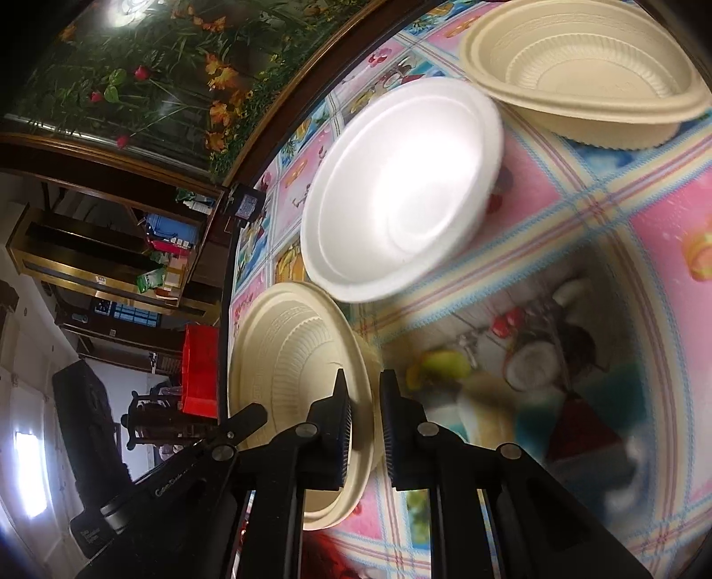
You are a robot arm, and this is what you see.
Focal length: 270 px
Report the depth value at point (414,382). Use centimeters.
13.5 cm
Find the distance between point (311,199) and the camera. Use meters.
0.168 m
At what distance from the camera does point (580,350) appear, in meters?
0.080 m
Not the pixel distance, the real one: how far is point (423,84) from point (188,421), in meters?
1.552 m
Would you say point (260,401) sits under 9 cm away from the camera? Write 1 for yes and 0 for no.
0
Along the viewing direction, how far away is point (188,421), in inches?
44.1 in
